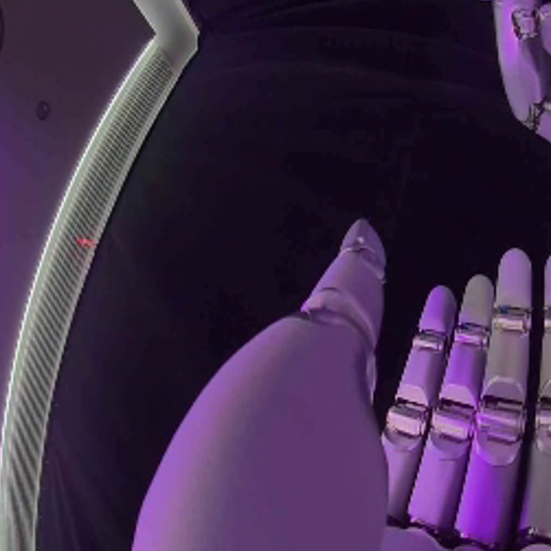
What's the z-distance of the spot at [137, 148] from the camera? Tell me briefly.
Close to 134 cm.
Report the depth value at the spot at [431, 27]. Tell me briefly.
79 cm from the camera.
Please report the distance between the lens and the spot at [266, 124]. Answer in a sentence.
It's about 92 cm away.
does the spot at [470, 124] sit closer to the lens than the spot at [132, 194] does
Yes.
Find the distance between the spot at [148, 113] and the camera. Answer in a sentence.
Its depth is about 137 cm.
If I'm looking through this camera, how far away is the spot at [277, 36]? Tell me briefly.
About 114 cm.
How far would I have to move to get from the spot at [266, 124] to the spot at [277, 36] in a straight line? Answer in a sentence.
It comes to 47 cm.
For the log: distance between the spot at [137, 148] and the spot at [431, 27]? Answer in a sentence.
The distance is about 124 cm.
